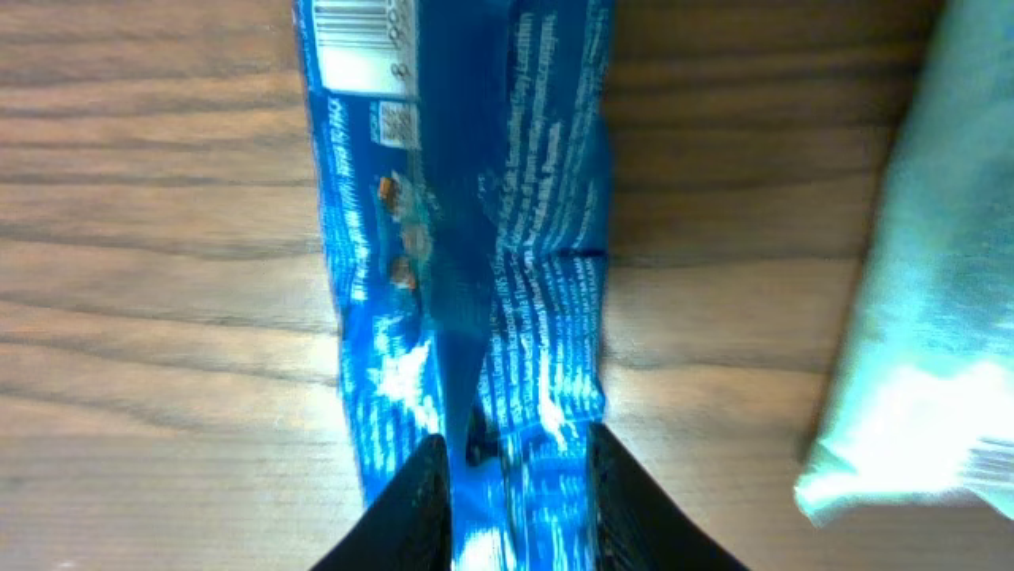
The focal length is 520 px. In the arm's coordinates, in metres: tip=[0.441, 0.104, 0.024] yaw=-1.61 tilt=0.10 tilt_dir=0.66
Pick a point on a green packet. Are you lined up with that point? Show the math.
Green packet: pixel (913, 446)
Spot straight below the gripper: (507, 415)
Gap right in the picture ≈ 0.080 m
Gap up in the picture ≈ 0.001 m
Picture right, in the arm's axes = (cos(yaw), sin(yaw)) = (cos(-1.61), sin(-1.61)) = (-0.039, -0.999)
Picture up, in the arm's axes = (-sin(yaw), cos(yaw)) = (0.999, -0.039)
Move = gap right * picture right + gap up * picture up = 0.080 * (-0.039, -0.999) + 0.001 * (0.999, -0.039) = (-0.002, -0.080) m
New position = tip + move = (0.441, 0.104) + (-0.002, -0.080) = (0.439, 0.024) m
Length of the move = sqrt((-0.002)^2 + (-0.080)^2) = 0.080 m
Lined up (within 0.02 m)? 0.080 >= 0.02, so no
